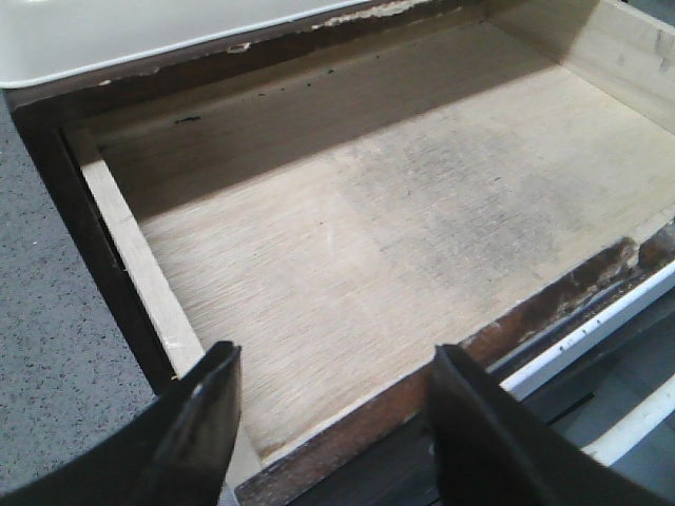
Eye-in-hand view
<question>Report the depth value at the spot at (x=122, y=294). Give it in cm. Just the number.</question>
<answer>25.1</answer>
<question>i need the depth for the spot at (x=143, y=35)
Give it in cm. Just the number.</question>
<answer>19.1</answer>
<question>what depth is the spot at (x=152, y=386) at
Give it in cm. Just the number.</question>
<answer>31.2</answer>
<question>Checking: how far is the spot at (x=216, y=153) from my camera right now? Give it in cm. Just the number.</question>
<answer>29.5</answer>
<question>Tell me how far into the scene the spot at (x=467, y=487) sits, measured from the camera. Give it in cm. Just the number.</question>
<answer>9.0</answer>
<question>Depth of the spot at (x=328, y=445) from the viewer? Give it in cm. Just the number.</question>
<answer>12.4</answer>
